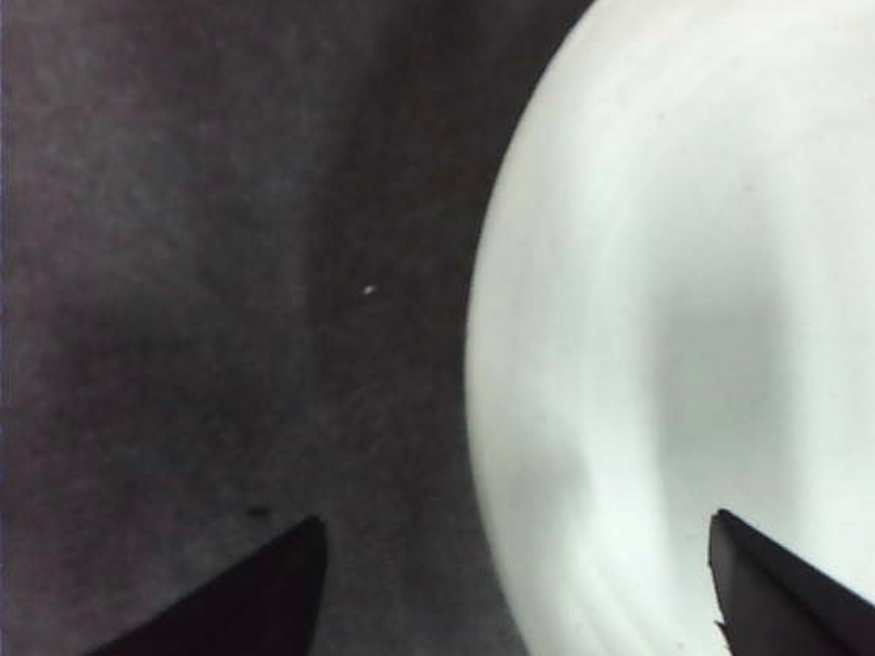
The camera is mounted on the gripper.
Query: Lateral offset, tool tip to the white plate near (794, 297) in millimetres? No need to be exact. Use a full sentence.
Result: Centering the tool tip on the white plate near (794, 297) calls for a sideways translation of 56 millimeters to the right.
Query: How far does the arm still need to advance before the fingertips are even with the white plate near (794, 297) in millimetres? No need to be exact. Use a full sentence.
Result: The along-axis distance from the fingertips to the white plate near (794, 297) works out to 40 millimeters.
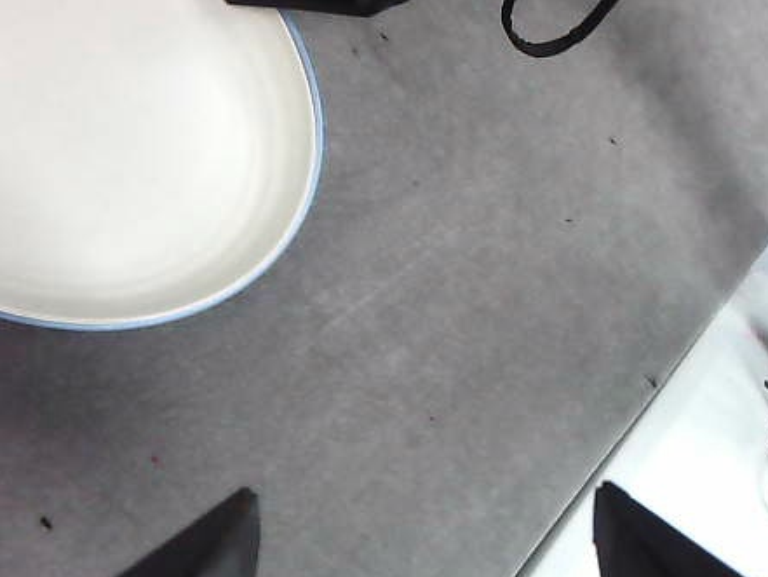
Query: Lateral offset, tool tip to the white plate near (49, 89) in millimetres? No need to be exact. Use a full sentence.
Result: Centering the tool tip on the white plate near (49, 89) calls for a sideways translation of 147 millimeters to the left.
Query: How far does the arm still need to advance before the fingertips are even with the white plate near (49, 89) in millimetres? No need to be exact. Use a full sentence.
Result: The along-axis distance from the fingertips to the white plate near (49, 89) works out to 213 millimeters.
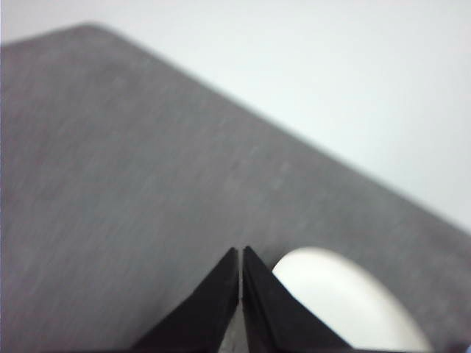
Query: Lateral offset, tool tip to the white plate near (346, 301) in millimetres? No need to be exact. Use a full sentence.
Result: Centering the tool tip on the white plate near (346, 301) calls for a sideways translation of 112 millimeters to the right.
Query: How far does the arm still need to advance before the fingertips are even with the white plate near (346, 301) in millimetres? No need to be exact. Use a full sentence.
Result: The along-axis distance from the fingertips to the white plate near (346, 301) works out to 187 millimeters.
